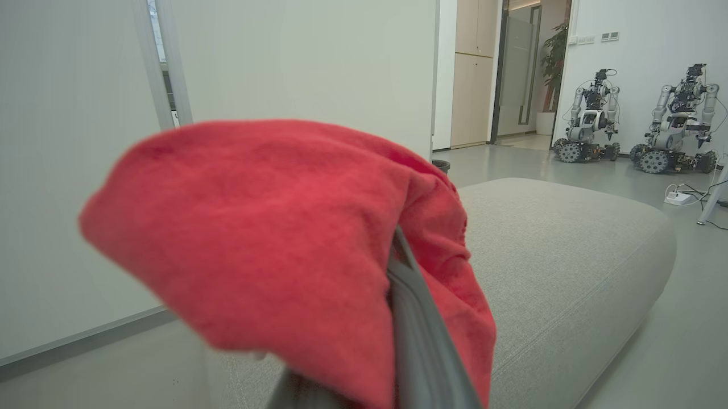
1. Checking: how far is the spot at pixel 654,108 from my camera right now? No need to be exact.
2550 mm
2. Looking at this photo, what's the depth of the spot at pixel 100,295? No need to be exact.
752 mm
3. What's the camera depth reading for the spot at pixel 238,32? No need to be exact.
783 mm
